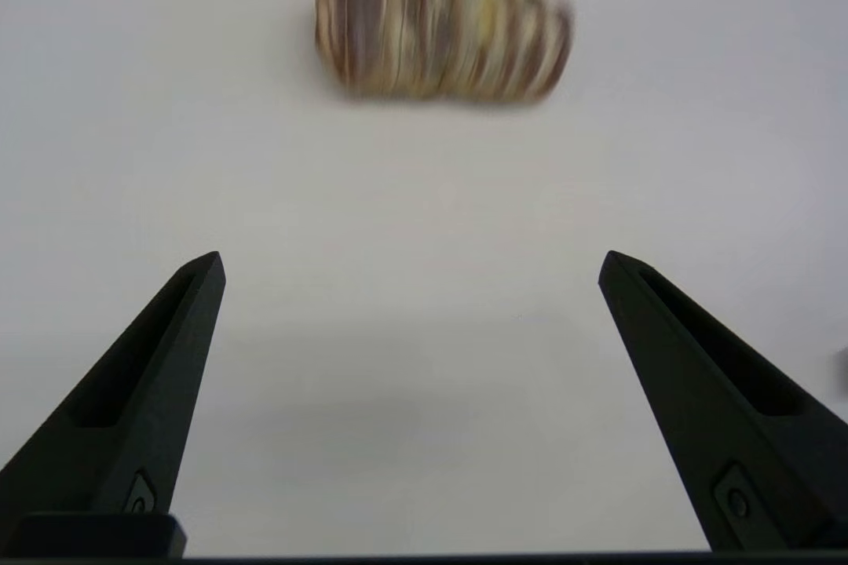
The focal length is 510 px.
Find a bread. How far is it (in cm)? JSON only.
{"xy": [443, 49], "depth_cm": 28.5}
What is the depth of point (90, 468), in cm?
6.7
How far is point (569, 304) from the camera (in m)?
0.34
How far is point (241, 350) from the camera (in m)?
0.31
